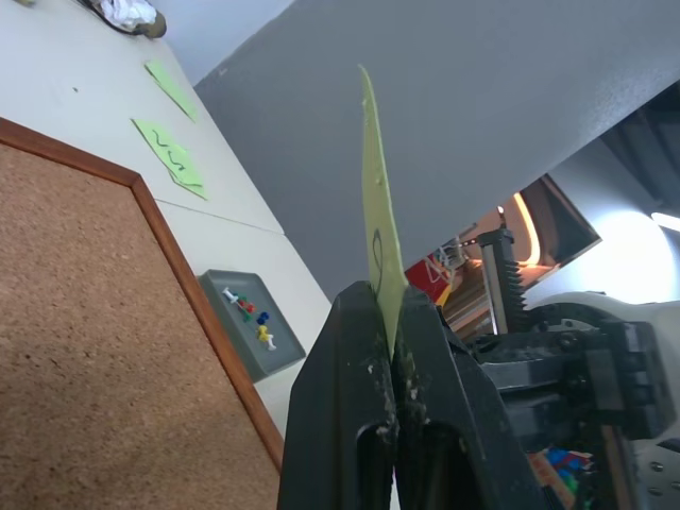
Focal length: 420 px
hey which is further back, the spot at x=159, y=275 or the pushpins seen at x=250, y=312 The pushpins seen at x=250, y=312, I'd say.
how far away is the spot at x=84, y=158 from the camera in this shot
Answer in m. About 0.250 metres from the camera.
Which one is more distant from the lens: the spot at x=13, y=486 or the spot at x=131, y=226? The spot at x=131, y=226 is further.
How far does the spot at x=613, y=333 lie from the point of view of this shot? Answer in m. Roughly 0.128 metres from the viewpoint.
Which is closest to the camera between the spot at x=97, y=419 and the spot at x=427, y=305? The nearer one is the spot at x=427, y=305.
